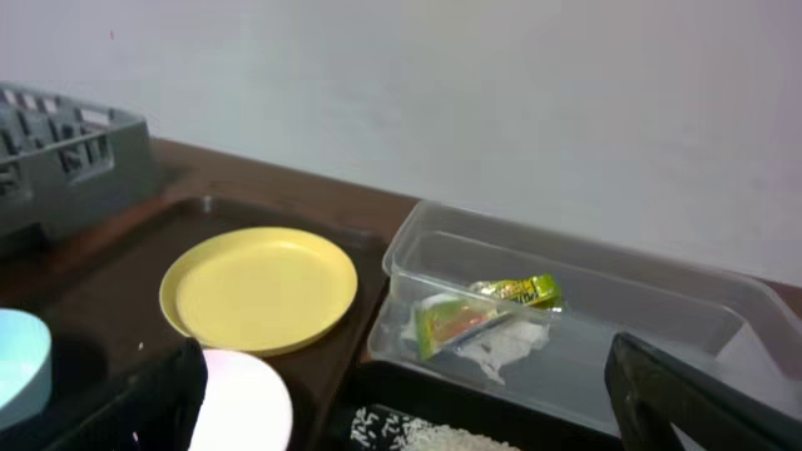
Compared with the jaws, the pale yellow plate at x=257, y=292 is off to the left.
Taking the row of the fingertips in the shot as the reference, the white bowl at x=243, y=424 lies below it.
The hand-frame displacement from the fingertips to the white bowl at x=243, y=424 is 10.5cm left, 16.7cm down and 12.1cm forward.
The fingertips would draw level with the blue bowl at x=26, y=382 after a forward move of 11.3cm.
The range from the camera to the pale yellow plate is 40.9cm.
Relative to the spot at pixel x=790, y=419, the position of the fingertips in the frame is higher.
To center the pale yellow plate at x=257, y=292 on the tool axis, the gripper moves 14.3cm left and 16.2cm down.
